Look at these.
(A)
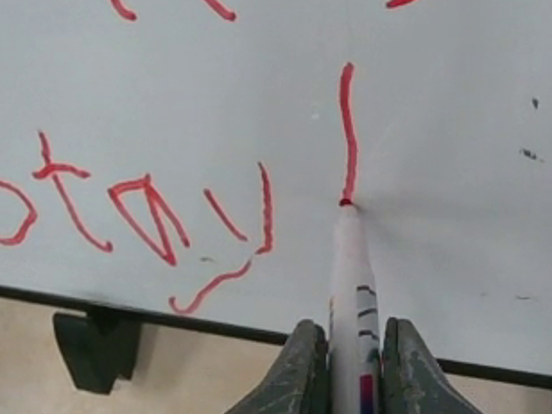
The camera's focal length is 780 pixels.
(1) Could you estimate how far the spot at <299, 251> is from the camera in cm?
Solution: ~21.8 centimeters
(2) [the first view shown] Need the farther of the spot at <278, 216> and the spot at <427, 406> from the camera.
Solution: the spot at <278, 216>
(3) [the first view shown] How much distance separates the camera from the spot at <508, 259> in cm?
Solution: ~19.4 centimeters
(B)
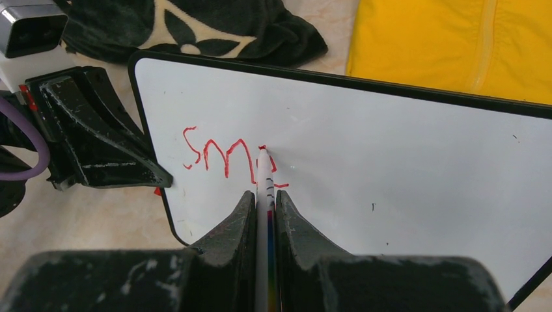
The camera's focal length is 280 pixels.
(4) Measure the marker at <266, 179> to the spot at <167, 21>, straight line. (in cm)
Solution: ~28.7 centimeters
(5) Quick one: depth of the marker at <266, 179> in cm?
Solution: ~16.0 centimeters
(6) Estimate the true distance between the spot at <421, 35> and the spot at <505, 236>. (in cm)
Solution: ~25.0 centimeters
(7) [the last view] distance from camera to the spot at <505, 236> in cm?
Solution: ~16.9 centimeters
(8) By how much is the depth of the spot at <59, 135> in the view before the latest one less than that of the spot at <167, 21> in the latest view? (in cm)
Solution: 12.3 centimeters
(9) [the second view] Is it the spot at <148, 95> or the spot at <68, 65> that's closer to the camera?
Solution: the spot at <148, 95>
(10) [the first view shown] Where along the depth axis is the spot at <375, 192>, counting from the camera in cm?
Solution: ~19.6 centimeters
